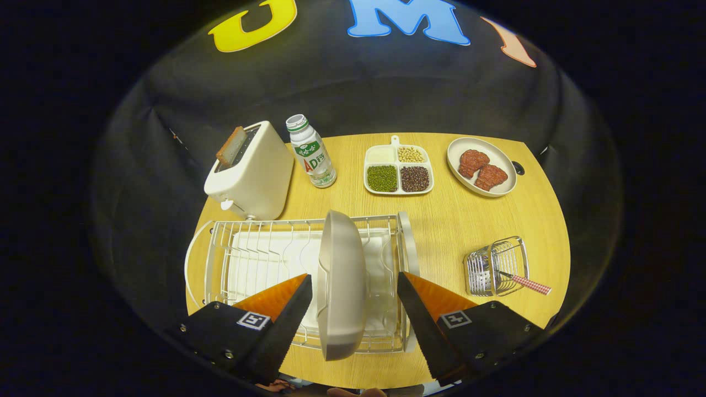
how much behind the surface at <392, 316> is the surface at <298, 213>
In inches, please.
Approx. 5.3 inches
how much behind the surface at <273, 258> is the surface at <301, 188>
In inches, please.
Approx. 3.6 inches
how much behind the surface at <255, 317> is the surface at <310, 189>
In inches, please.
Approx. 13.7 inches
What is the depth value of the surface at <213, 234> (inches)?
Approx. 11.2 inches
